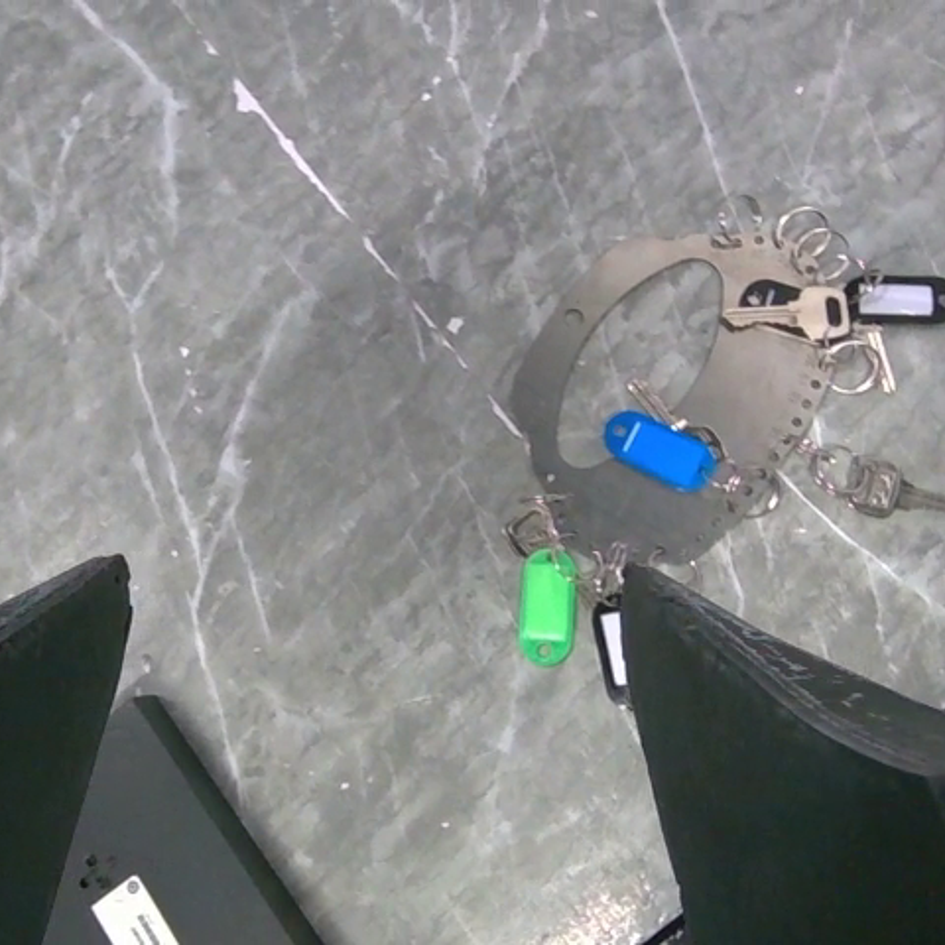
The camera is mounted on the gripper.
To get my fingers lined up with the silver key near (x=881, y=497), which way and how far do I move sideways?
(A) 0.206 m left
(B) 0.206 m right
B
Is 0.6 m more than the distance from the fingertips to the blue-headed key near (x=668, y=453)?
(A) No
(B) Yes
B
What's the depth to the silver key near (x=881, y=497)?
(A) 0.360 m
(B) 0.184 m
A
